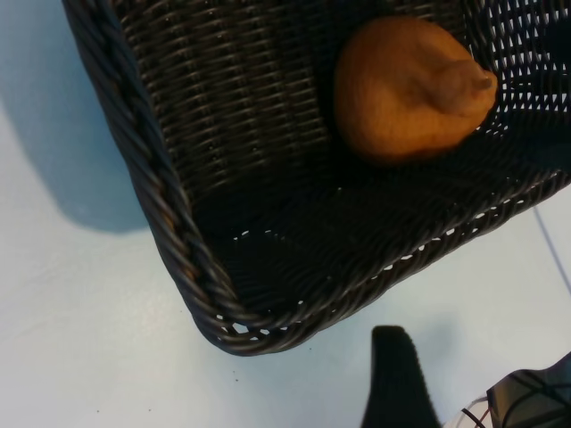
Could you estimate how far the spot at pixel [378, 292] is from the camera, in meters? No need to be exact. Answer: 0.16 meters.
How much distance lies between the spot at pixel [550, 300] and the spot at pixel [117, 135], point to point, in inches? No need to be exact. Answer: 12 inches.
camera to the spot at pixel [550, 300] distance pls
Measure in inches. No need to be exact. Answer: 12 inches.
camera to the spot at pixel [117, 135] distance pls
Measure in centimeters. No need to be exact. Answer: 13 centimeters.
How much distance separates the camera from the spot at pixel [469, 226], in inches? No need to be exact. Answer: 7 inches.
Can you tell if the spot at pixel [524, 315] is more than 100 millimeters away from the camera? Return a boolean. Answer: True
